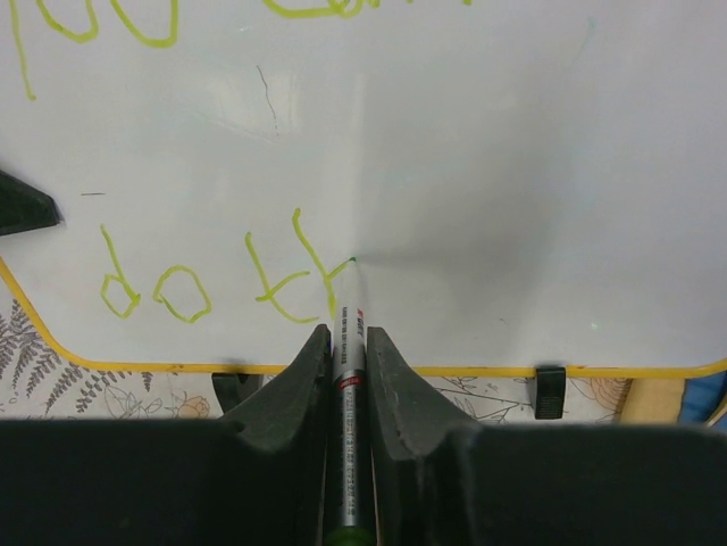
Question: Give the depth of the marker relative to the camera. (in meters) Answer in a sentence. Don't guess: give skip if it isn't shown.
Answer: The camera is 0.116 m from the marker.

